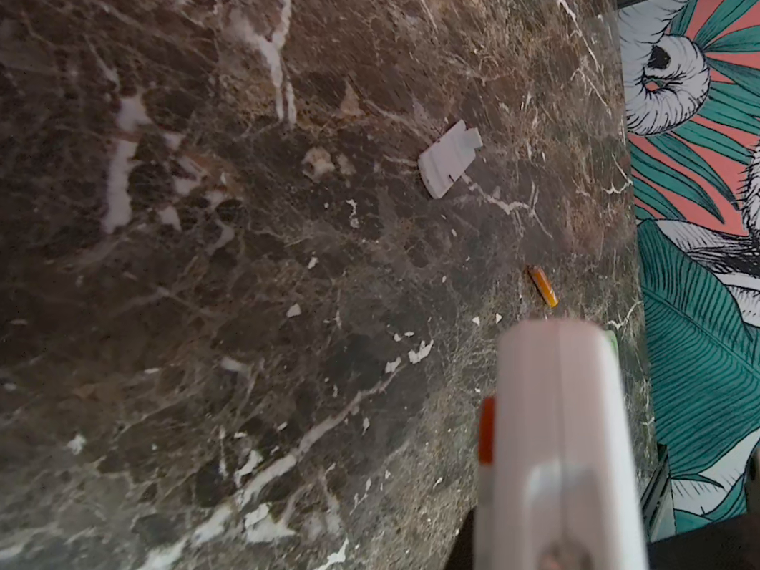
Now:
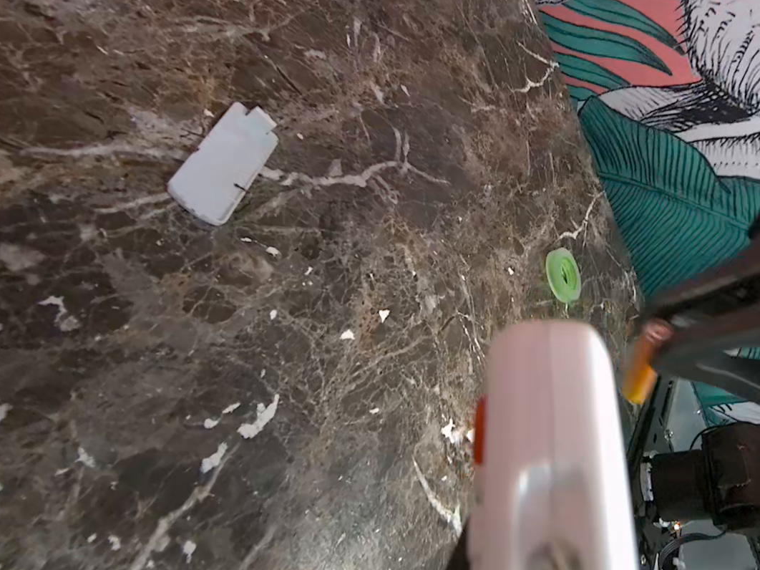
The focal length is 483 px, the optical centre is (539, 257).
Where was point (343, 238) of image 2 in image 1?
[490, 246]
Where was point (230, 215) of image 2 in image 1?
[441, 195]
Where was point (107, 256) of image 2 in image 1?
[381, 188]
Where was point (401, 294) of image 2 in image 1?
[510, 308]
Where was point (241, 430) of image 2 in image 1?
[410, 354]
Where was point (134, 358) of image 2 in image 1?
[375, 265]
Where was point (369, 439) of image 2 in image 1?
[470, 411]
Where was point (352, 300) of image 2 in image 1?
[484, 295]
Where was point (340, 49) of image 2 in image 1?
[517, 110]
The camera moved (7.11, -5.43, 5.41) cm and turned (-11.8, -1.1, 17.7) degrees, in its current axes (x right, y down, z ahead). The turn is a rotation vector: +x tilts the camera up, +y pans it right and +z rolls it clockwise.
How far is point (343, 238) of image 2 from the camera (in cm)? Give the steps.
In image 1: (490, 246)
Lens distortion: small
Without the rotation = (490, 246) rotated by (11.8, 1.1, -17.7) degrees = (482, 161)
Disparity in x = 482 − 343 = 139 px
Pixels from centre = 482 − 539 = -57 px
Depth = (focal length × move right − pixels from centre × move ahead) / disparity = (483 × 7.11 − (-57) × 5.41) / 139 = (3434.13 − (-308.37)) / 139 = 3742.5 / 139 = 26.9 cm
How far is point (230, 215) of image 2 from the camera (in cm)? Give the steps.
In image 1: (441, 195)
Lens distortion: small
Without the rotation = (441, 195) rotated by (11.8, 1.1, -17.7) degrees = (416, 125)
Disparity in x = 416 − 230 = 186 px
Pixels from centre = 416 − 539 = -123 px
Depth = (focal length × move right − pixels from centre × move ahead) / disparity = (483 × 7.11 − (-123) × 5.41) / 186 = (3434.13 − (-665.43)) / 186 = 4099.56 / 186 = 22.0 cm
